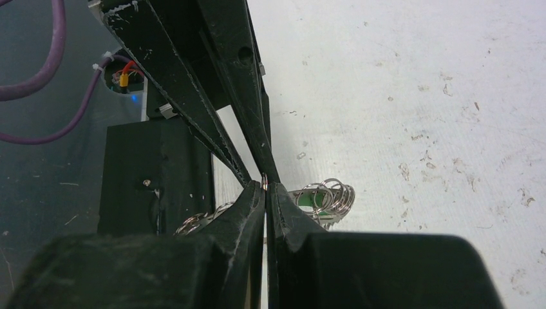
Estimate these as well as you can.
At what distance from the camera does the surface at column 323, row 161 appear? 0.339 m
Q: distance between the surface at column 117, row 233 and the surface at column 441, row 97? 0.435 m
Please report the distance between the lens and the surface at column 117, row 233. 0.314 m
Estimate how far from the lens the surface at column 528, row 279 is. 0.280 m
Need depth of the surface at column 441, row 97 from the camera. 0.366 m
What's the camera's distance to the surface at column 104, row 133? 0.368 m
